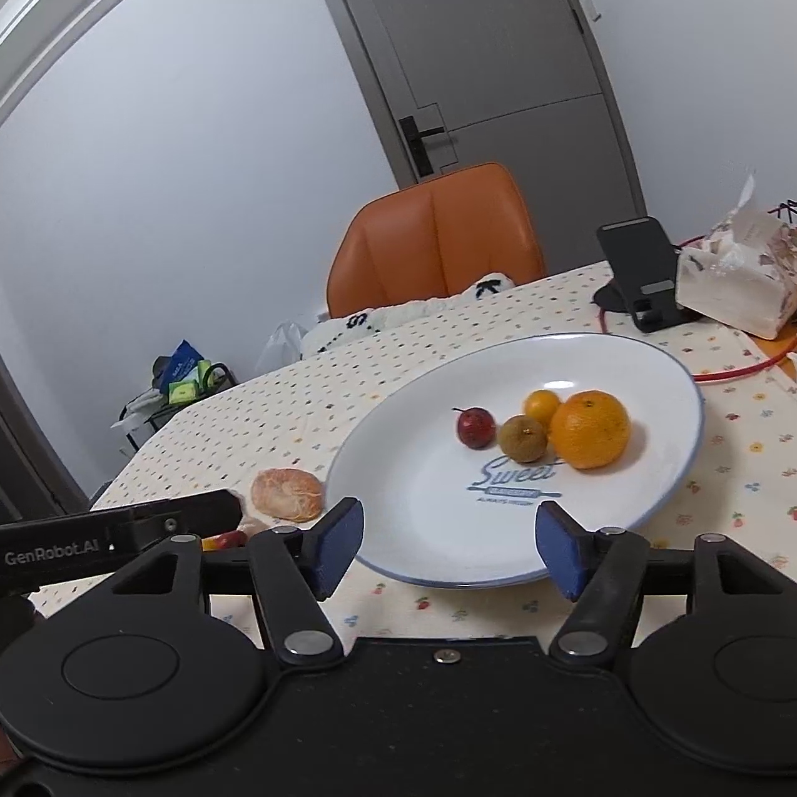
<question>What would you say the width of the big orange near x=591, y=425 is?
A: 2.8 cm
B: 1.9 cm
C: 1.2 cm
D: 4.1 cm</question>
<answer>D</answer>
<question>What's the distance to the kiwi from the camera position?
A: 8.0 cm
B: 24.6 cm
C: 14.0 cm</question>
<answer>B</answer>
<question>From the camera's point of view, which is nearer: the red fruit near x=477, y=428 or the big orange near x=591, y=425?
A: the big orange
B: the red fruit</question>
<answer>A</answer>
<question>How far away does the white plate sit from the point where this was shot?
A: 14.9 cm
B: 24.3 cm
C: 9.1 cm</question>
<answer>B</answer>
